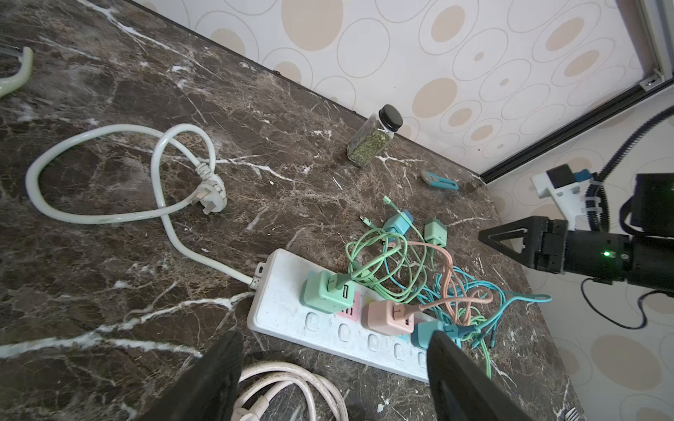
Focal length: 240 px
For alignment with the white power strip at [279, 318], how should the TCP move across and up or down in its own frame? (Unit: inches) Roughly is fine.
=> Left by 2 in and down by 4 in
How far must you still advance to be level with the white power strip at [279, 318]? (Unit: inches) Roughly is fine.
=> Approx. 4 in
